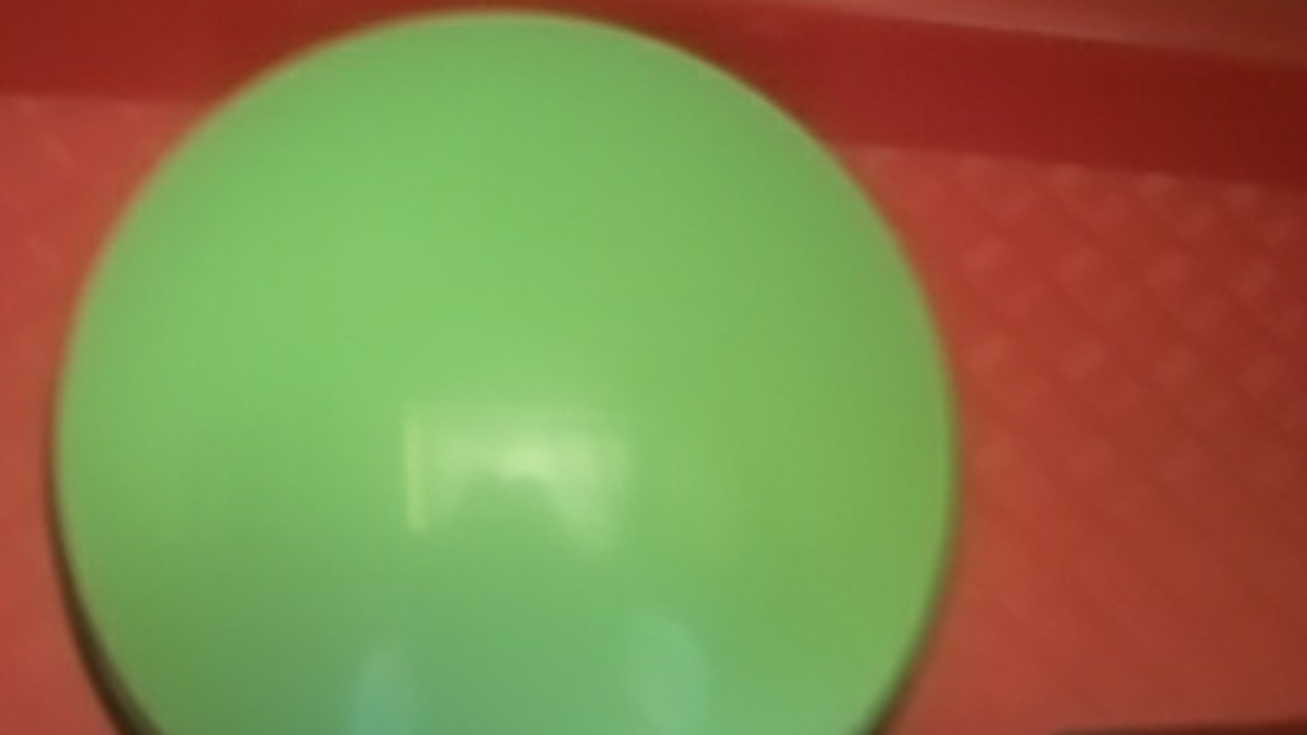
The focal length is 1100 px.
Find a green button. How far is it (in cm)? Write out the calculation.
Position in the image: (507, 412)
Opposite edges: (57, 475), (954, 475)
Span in pixels = 954 - 57 = 897 px
Actual span ≈ 7.0 cm
Distance from the camera = focal length × actual span / span in pixels = 1100 × 7.0 / 897 = 8.6 cm
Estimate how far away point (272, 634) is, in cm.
8.1
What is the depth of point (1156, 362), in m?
0.124
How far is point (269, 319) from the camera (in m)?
0.084
